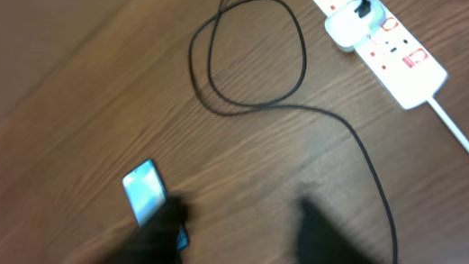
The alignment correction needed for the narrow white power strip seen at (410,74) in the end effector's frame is 202mm right and 46mm down.
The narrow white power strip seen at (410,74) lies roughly 336mm from the fingertips.
